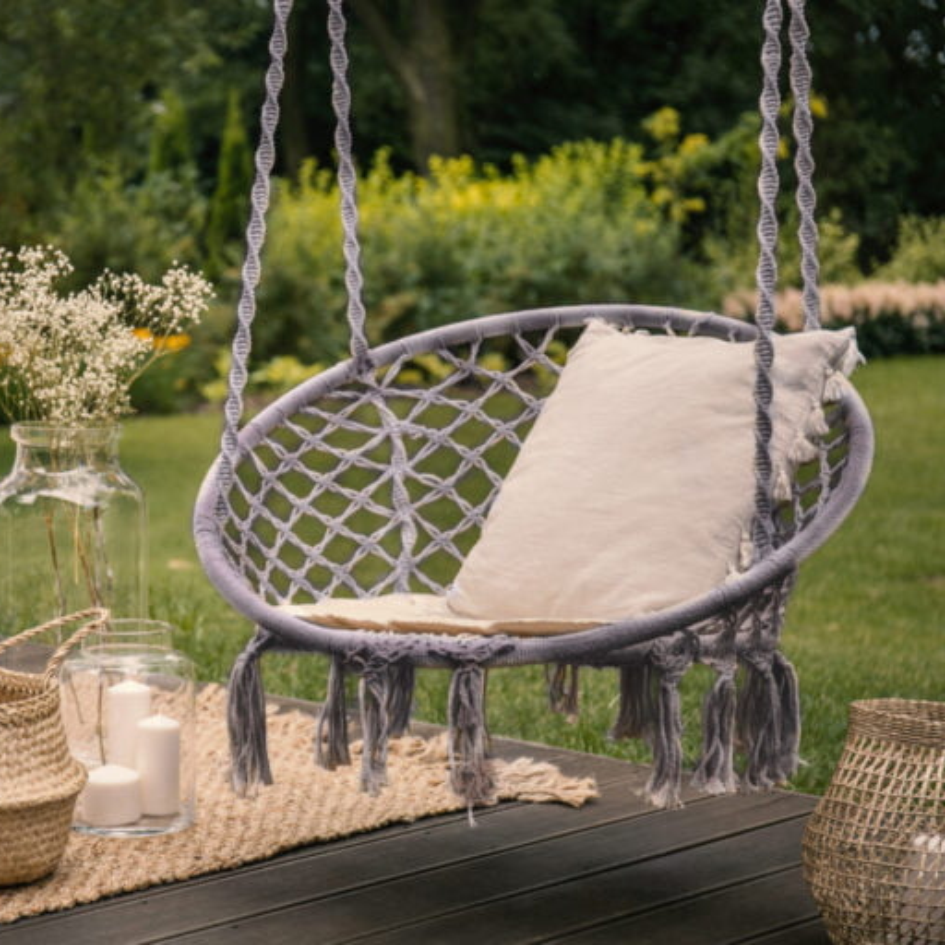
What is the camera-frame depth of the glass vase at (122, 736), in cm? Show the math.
Opposite edges: (128, 618), (127, 837)
Real span parallel to the image plane ~ 32.4 cm
Span in the image = sqrt((128 - 127)**2 + (837 - 618)**2) = 219 px
Focal length ~ 1700 px
Distance from the camera = focal length * real span / span in the image = 1700 * 32.4 / 219 = 251.5 cm
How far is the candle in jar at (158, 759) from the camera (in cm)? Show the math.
Opposite edges: (158, 714), (158, 818)
Real span parallel to the image plane ~ 15.2 cm
Span in the image = 818 - 714 = 104 px
Distance from the camera = focal length * real span / span in the image = 1700 * 15.2 / 104 = 248.5 cm
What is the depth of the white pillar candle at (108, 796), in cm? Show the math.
Opposite edges: (108, 764), (108, 828)
Real span parallel to the image plane ~ 9.5 cm
Span in the image = 828 - 764 = 64 px
Distance from the camera = focal length * real span / span in the image = 1700 * 9.5 / 64 = 252.3 cm
